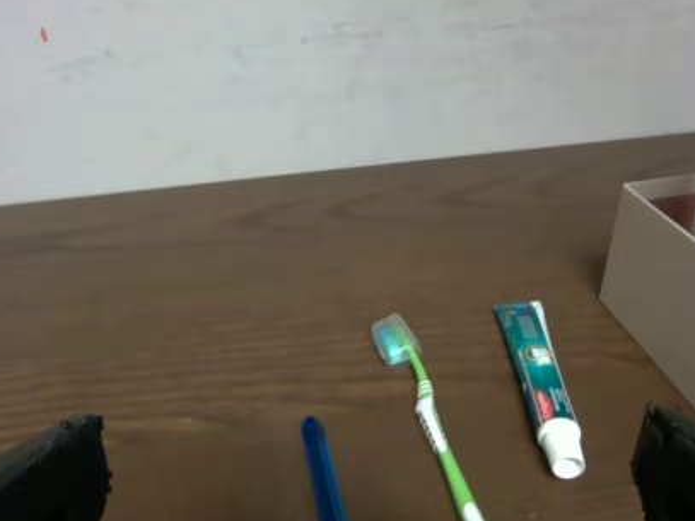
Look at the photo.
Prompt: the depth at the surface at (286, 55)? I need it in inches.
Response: 21.9 inches

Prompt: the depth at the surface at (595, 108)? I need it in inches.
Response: 24.7 inches

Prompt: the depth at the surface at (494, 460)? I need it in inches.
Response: 11.5 inches

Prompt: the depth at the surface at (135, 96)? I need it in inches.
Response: 22.0 inches

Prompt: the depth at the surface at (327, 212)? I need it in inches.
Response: 21.4 inches

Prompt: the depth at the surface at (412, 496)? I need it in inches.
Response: 11.0 inches

